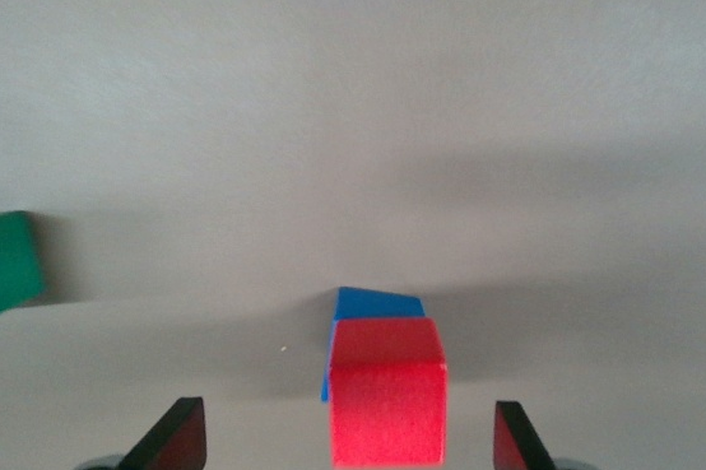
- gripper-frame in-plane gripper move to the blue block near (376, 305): Right 0.5 centimetres; up 0.6 centimetres
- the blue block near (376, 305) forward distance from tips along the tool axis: 11.5 centimetres
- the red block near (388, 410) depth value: 20.4 centimetres
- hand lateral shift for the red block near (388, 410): Right 1.1 centimetres
